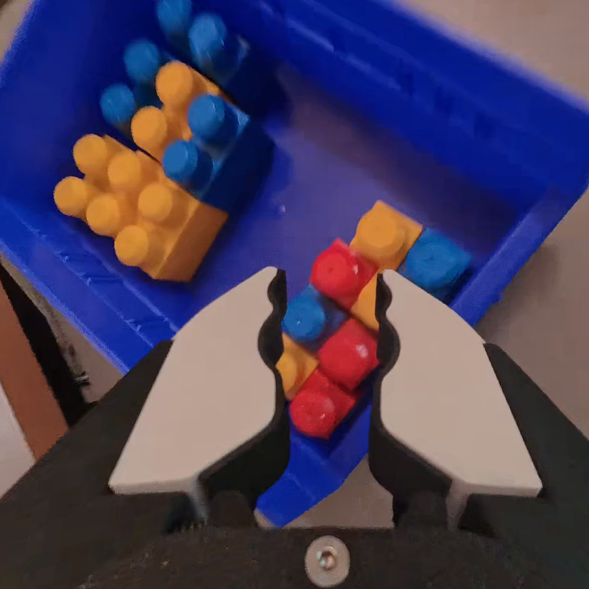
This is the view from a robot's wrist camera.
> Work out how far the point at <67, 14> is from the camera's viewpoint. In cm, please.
around 24.0cm
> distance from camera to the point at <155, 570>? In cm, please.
around 4.9cm
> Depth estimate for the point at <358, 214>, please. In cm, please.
around 25.9cm
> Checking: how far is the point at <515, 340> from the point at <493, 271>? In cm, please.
around 6.7cm
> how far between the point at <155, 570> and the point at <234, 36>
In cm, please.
around 27.8cm
